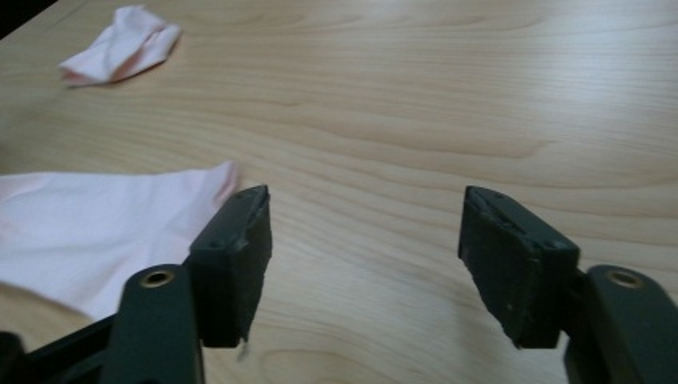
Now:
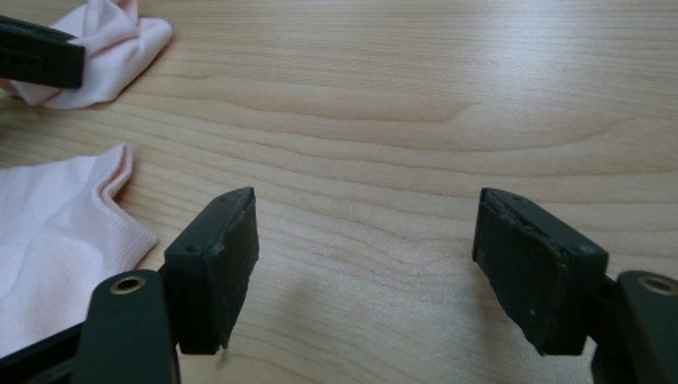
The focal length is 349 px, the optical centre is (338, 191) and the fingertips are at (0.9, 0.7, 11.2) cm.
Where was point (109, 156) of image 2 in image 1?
[217, 171]
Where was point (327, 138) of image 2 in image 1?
[408, 166]
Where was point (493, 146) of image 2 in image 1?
[572, 184]
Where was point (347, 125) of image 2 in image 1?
[428, 156]
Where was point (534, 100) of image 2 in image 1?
[616, 141]
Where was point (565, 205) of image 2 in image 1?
[644, 245]
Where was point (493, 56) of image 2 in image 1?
[572, 97]
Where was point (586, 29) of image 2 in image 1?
[666, 72]
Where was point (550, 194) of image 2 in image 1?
[630, 233]
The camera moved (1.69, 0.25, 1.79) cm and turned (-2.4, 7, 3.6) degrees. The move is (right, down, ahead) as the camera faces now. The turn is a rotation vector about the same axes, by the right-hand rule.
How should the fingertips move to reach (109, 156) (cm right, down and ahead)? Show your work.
Match in image 1: (217, 171)
Lens distortion: small
Without the rotation = (217, 171) rotated by (2.4, -7, -3.6) degrees = (165, 164)
Shift in x = 165 - 109 = 56 px
Pixels from centre = 165 - 338 = -173 px
Depth = (focal length × move right - pixels from centre × move ahead) / shift = (349 × 1.69 - (-173) × 1.79) / 56 = (589.81 - (-309.67)) / 56 = 899.48 / 56 = 16.1 cm
Right of the camera ≈ -10.7 cm
Down from the camera ≈ -1.7 cm
From the fingertips = (right, down, depth) - fingertips = (-10.7, -1.7, 16.1) - (0.9, 0.7, 11.2) = (-11.6, -2.4, 4.9) cm
Between the fingers? no
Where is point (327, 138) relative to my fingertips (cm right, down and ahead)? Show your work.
Match in image 1: (408, 166)
Lens distortion: small
Without the rotation = (408, 166) rotated by (2.4, -7, -3.6) degrees = (363, 149)
Shift in x = 363 - 327 = 36 px
Pixels from centre = 363 - 338 = 25 px
Depth = (focal length × move right - pixels from centre × move ahead) / shift = (349 × 1.69 - 25 × 1.79) / 36 = (589.81 - 44.75) / 36 = 545.06 / 36 = 15.1 cm
Right of the camera = (x - centre x) × depth / focal length = (327 - 338) × 15.1 / 349 = -0.5 cm
Down from the camera = (y - centre y) × depth / focal length = (138 - 191) × 15.1 / 349 = -2.3 cm
From the fingertips = (right, down, depth) - fingertips = (-0.5, -2.3, 15.1) - (0.9, 0.7, 11.2) = (-1.4, -3.0, 3.9) cm
Between the fingers? no
